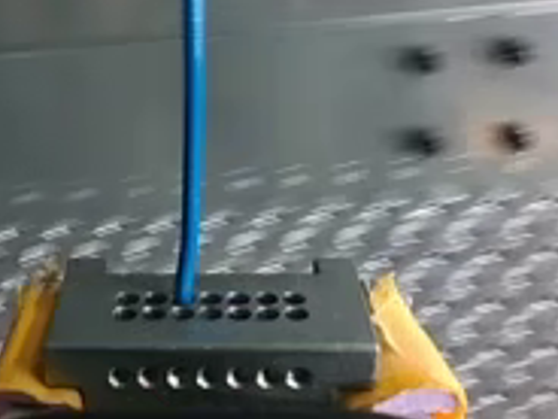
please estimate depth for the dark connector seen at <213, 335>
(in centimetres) Approx. 11.4 centimetres.
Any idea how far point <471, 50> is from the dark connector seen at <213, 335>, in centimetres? Approx. 22.9 centimetres.
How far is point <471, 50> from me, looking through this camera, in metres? Approx. 0.319 metres.
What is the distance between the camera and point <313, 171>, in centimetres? Approx. 33.3 centimetres.
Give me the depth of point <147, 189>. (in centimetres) Approx. 33.3 centimetres.
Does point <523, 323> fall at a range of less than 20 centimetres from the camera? No.
